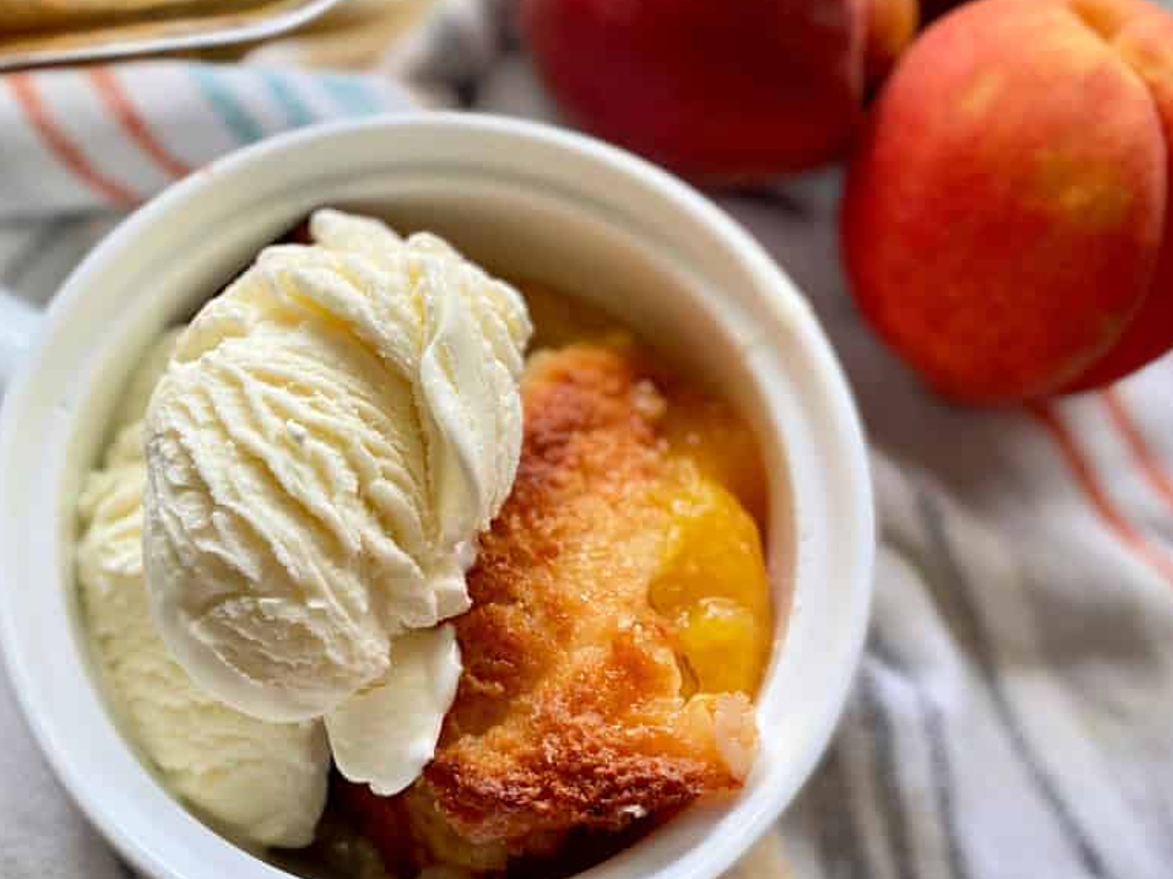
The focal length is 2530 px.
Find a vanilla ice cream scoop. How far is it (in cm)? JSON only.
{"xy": [331, 483], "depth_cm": 33.3}
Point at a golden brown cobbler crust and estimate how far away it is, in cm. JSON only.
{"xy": [561, 645], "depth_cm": 34.5}
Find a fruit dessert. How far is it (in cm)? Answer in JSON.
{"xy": [427, 571], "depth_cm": 33.9}
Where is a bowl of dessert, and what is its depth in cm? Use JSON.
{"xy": [400, 534], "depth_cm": 33.6}
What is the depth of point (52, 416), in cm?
36.3
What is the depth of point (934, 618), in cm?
43.0
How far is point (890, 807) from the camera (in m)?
0.42
